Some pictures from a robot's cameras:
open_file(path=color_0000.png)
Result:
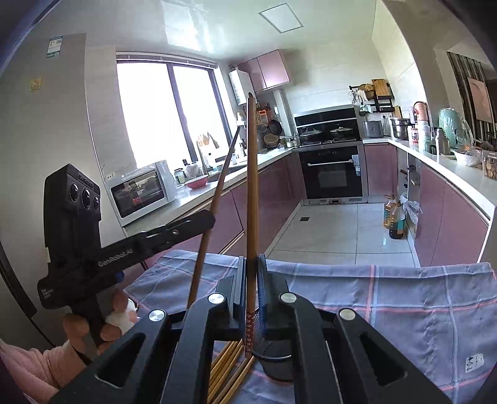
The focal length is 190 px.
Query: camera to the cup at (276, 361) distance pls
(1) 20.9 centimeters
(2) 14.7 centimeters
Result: 2
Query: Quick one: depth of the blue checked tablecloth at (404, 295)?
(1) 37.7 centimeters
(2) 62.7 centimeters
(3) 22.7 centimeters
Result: 3
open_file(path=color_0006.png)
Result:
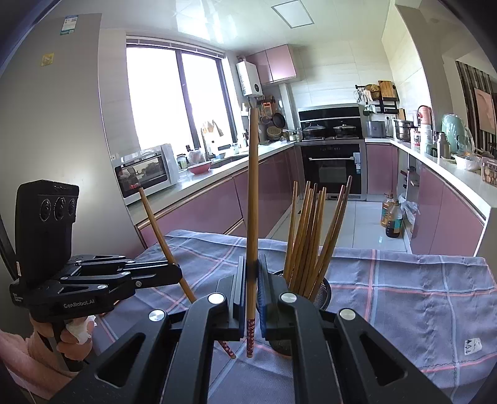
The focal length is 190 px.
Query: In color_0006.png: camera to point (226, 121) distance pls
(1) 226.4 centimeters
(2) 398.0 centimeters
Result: 1
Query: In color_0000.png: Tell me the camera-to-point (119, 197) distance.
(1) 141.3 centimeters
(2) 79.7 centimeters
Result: 2
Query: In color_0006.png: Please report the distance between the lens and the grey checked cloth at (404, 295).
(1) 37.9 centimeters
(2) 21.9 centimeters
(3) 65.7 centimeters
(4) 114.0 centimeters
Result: 2
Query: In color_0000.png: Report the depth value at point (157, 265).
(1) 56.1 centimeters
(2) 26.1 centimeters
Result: 1
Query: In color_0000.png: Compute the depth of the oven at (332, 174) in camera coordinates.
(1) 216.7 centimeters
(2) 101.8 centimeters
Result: 1
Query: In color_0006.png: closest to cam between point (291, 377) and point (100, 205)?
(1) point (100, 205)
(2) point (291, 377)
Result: 2
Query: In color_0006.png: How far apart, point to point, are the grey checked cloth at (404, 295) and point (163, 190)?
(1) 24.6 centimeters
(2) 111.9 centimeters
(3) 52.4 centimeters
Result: 2
